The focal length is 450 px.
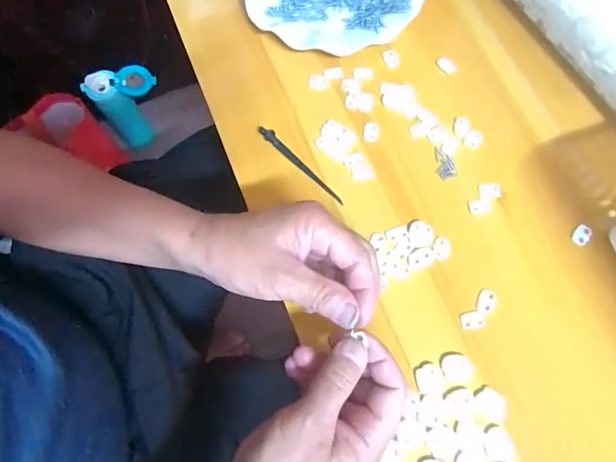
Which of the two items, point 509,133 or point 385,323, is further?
point 509,133

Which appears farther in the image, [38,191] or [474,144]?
[474,144]

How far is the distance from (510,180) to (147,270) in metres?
0.359

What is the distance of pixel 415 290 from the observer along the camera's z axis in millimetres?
380

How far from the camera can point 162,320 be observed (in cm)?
44.9

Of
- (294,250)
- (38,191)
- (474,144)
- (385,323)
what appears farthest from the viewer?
(474,144)

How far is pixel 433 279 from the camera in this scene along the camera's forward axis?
1.252ft

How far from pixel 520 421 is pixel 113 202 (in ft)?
1.128

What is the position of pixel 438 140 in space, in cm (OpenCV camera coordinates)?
(12.2, -8.5, 42.2)

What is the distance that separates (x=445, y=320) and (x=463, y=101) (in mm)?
209

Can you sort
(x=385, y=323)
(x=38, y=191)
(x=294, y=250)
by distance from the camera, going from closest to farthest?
(x=294, y=250)
(x=38, y=191)
(x=385, y=323)

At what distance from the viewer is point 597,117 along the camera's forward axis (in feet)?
1.413

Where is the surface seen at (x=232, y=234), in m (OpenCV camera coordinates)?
(-0.050, 0.002, 0.293)

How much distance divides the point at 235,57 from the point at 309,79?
0.079 meters

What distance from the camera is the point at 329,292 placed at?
0.970 ft

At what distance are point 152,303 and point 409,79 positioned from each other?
0.337 meters

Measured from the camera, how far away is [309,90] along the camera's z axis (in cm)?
43.4

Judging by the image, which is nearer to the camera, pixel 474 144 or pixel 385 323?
pixel 385 323

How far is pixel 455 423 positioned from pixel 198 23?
43.6 cm

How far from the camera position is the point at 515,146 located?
0.421m

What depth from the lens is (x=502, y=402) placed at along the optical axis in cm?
35.3

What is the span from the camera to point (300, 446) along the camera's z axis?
27.1 centimetres

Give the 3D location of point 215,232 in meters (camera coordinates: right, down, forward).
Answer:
(-0.062, 0.000, 0.298)
